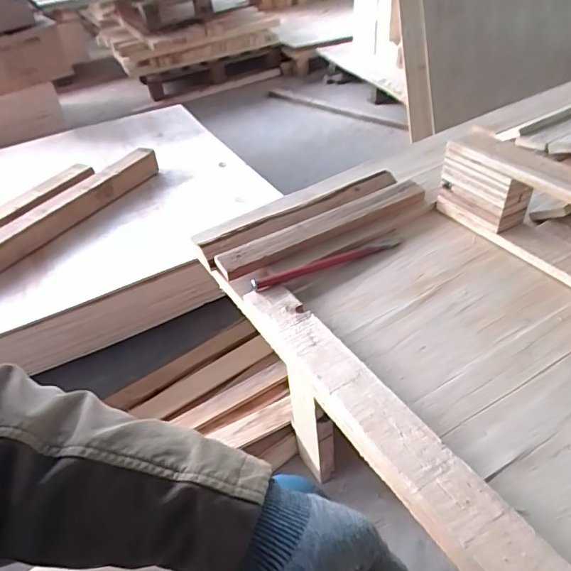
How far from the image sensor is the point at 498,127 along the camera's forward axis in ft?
3.604

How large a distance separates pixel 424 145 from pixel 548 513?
0.783 meters

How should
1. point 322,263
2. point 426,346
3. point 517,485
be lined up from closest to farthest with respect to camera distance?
point 517,485, point 426,346, point 322,263

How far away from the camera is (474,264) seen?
69.7 centimetres

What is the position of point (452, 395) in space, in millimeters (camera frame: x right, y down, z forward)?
(182, 121, 533)

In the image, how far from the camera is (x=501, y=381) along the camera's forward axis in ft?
1.785

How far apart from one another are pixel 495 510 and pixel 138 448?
30.8 centimetres

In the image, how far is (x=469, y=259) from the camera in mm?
707

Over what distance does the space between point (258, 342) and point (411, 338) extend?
70.9 cm

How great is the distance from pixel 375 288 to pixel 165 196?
3.556 feet

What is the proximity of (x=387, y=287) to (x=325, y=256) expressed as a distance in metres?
0.103

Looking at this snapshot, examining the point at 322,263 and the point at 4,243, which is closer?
the point at 322,263

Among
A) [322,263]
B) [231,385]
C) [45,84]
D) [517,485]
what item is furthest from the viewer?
[45,84]

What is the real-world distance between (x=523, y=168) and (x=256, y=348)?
0.786 m

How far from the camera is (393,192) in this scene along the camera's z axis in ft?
2.664

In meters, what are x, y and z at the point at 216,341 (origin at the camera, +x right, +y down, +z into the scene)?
(-0.183, 0.147, 1.288)

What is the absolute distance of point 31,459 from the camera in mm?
300

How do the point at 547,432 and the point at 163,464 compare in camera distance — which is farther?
the point at 547,432

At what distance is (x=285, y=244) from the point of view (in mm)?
718

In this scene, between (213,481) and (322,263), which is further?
(322,263)

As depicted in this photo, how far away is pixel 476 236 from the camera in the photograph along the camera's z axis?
2.438ft

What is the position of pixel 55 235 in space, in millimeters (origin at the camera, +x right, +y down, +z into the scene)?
(-666, -145, 1407)

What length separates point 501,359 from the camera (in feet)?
1.862
